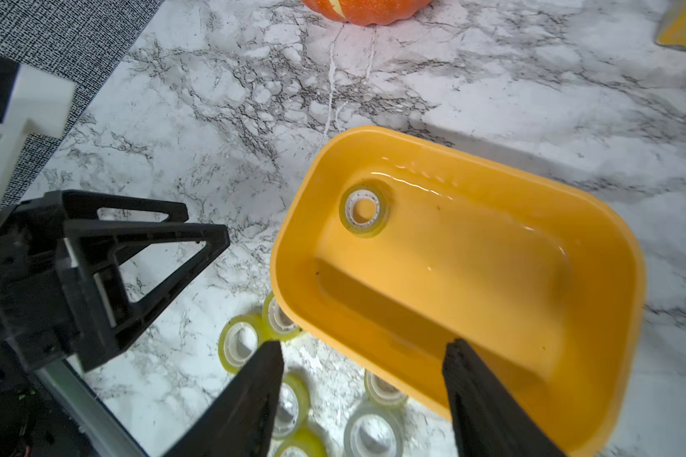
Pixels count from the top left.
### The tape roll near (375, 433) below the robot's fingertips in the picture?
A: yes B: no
A

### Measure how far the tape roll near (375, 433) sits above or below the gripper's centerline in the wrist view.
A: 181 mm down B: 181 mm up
A

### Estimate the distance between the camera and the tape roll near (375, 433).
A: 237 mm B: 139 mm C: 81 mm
A

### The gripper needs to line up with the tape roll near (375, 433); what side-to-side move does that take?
7 mm to the right

